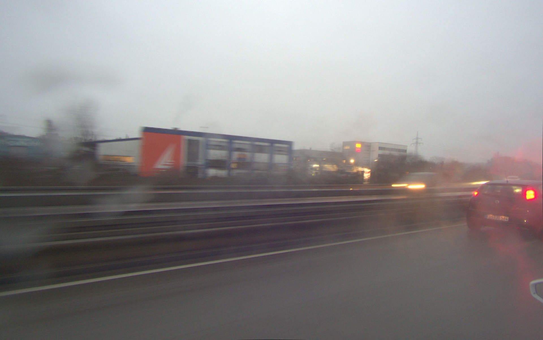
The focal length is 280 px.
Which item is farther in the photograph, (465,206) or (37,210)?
(465,206)

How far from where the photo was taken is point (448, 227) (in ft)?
22.7

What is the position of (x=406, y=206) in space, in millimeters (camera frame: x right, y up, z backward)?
(4414, -1107, -9245)

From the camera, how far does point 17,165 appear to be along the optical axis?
18.1m

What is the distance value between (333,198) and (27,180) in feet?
53.3

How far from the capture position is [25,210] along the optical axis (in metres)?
4.72

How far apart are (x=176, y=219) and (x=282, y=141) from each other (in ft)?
153

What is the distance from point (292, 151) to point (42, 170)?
3956 cm

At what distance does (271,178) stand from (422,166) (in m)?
22.6

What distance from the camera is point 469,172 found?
6.55m

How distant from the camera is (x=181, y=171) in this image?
2251 cm

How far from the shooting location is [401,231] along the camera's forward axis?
7.39 m

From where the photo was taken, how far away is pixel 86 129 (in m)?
21.0

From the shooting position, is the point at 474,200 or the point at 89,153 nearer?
the point at 474,200

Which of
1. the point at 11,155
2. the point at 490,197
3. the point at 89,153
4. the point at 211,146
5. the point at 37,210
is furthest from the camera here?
the point at 211,146

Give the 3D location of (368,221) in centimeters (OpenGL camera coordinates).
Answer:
(279, -138, -817)

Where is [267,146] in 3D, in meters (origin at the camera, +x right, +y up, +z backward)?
(-1.10, 4.40, -50.34)

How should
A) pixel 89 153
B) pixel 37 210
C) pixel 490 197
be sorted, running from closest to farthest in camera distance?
pixel 37 210, pixel 490 197, pixel 89 153

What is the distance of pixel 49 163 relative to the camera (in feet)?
61.3

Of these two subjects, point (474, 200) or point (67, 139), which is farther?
point (67, 139)

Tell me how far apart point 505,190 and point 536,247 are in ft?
4.05

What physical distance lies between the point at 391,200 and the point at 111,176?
16.7m

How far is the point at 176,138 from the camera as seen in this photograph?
4292 cm
